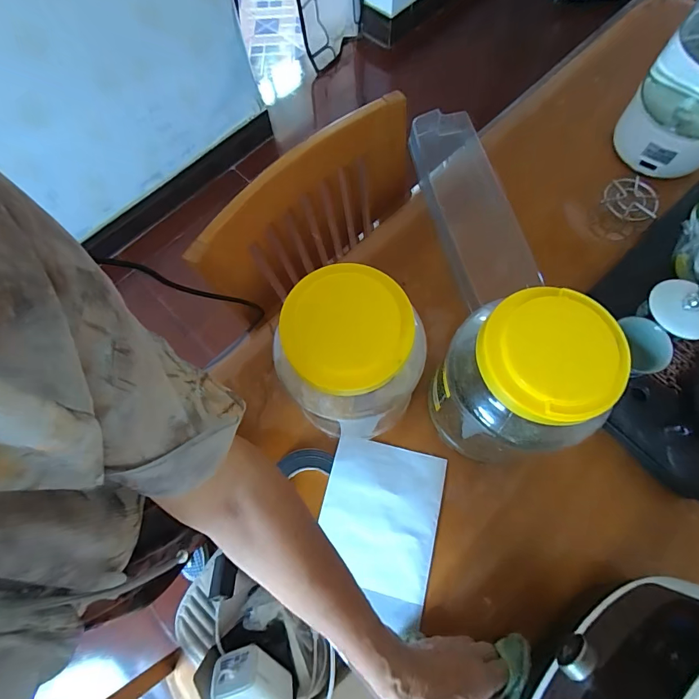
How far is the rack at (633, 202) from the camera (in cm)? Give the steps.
Edges: (600, 201), (659, 201)
True span ≈ 9.0 cm
Span in pixels = 659 - 600 = 59 px
Focal length ≈ 390 px
Depth = focal length · true span / span in pixels = 390 · 9.0 / 59 = 59.5 cm
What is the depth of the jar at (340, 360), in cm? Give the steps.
Edges: (351, 263), (352, 435)
True span ≈ 19.1 cm
Span in pixels = √((352 - 351)² + (435 - 263)²) = 172 px
Depth = focal length · true span / span in pixels = 390 · 19.1 / 172 = 43.3 cm
